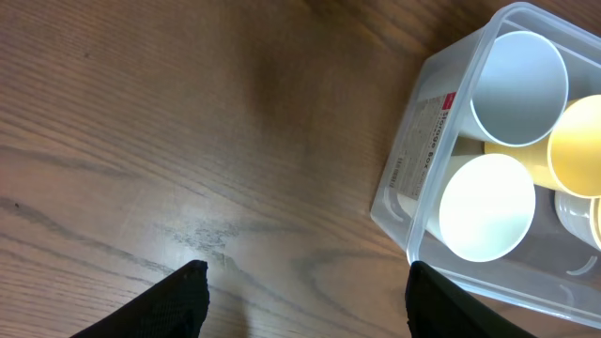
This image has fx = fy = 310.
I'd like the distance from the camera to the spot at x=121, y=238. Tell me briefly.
Roughly 25.3 cm from the viewpoint.
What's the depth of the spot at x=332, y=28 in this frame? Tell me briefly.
It's roughly 26.5 cm from the lens.
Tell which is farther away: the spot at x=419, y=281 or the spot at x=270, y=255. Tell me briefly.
the spot at x=270, y=255
